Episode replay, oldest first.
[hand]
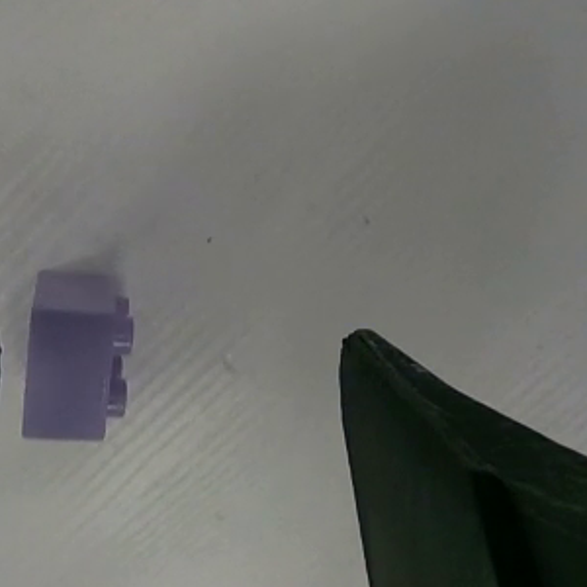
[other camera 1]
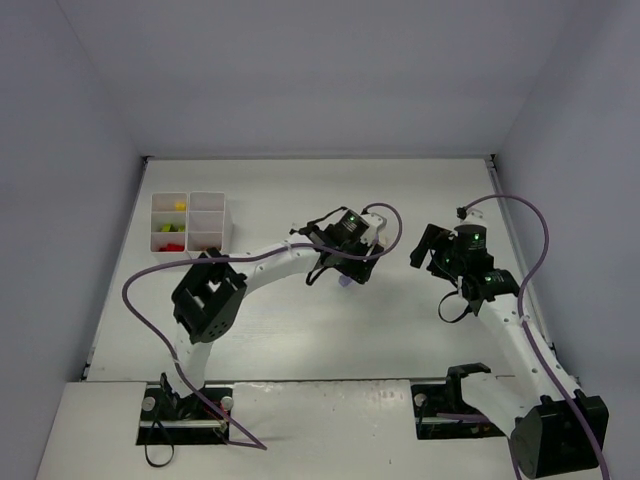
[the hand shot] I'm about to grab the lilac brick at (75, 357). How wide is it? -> 2.2 cm
